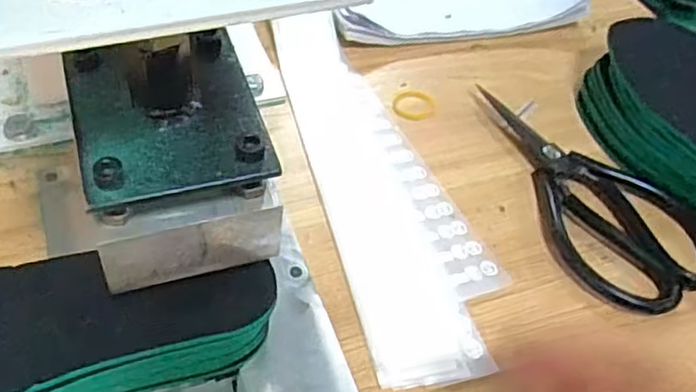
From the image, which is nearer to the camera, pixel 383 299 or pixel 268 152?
pixel 268 152

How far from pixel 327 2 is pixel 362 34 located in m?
0.304

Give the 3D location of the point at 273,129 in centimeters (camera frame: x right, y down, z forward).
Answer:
(-5.2, -4.6, 45.5)

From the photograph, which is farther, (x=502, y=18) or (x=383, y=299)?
(x=502, y=18)

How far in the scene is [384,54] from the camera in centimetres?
51.4

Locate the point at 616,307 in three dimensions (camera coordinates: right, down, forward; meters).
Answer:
(0.154, 0.065, 0.400)

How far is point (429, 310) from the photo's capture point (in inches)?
14.96

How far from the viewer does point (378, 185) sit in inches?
17.15

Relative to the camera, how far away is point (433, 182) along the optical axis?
44.4cm

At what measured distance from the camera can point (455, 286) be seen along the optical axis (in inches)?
15.49

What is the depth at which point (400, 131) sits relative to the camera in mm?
472

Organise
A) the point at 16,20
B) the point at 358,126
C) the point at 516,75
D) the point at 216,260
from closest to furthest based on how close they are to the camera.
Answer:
the point at 16,20, the point at 216,260, the point at 358,126, the point at 516,75

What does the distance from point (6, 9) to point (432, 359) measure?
26.6 centimetres

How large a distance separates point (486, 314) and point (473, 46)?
0.793 feet

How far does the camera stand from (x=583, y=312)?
39.4 cm

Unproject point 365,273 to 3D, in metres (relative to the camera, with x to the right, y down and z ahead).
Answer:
(0.009, 0.045, 0.389)

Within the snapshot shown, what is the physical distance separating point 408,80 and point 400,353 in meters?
0.227

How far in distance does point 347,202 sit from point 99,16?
0.251 m

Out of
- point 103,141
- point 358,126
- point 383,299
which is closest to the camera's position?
point 103,141

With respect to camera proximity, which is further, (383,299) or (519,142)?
(519,142)

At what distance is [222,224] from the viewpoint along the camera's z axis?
279 mm

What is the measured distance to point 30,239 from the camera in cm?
37.2
